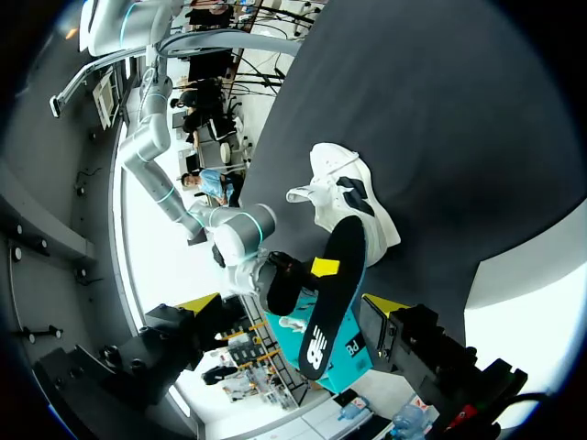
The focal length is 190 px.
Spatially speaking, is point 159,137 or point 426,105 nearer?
point 426,105

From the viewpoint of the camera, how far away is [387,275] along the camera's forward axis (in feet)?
1.26

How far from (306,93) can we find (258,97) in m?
2.30

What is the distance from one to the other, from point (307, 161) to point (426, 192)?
34.2cm

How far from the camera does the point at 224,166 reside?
3.23 metres

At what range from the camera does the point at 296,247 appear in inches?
28.12

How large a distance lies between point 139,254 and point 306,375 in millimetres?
3660

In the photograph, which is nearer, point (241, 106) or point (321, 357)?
point (321, 357)

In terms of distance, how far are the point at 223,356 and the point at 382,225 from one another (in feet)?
11.25

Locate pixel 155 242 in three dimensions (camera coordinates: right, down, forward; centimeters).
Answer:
(-242.9, 31.5, 282.9)

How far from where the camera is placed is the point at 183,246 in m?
3.03

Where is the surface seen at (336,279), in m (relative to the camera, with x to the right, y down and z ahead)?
(0.064, 0.078, 0.266)

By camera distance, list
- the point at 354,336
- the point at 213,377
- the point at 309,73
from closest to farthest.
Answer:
1. the point at 309,73
2. the point at 354,336
3. the point at 213,377

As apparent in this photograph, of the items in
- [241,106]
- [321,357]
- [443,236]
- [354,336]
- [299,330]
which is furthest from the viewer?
[241,106]

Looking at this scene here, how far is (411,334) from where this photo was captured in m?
0.05

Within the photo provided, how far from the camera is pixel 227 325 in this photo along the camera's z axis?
7.726 ft

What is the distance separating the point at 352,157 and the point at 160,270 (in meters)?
3.48

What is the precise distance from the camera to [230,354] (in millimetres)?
2265

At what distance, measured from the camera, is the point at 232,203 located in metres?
2.43

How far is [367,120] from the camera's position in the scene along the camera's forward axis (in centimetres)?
32.8

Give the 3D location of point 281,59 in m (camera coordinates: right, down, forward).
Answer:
(-0.117, -1.831, 1.556)

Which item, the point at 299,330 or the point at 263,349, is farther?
the point at 263,349

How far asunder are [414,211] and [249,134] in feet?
9.72
